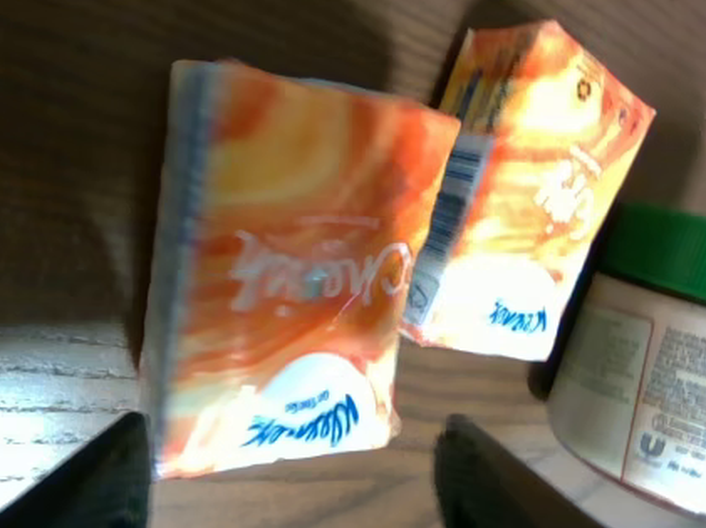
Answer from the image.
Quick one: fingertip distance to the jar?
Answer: approximately 12.7 centimetres
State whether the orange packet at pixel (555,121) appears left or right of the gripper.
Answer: right
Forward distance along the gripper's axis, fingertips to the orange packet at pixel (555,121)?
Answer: approximately 5.1 centimetres
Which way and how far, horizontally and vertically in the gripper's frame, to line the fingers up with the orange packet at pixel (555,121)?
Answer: 6.0 centimetres right, 4.5 centimetres up
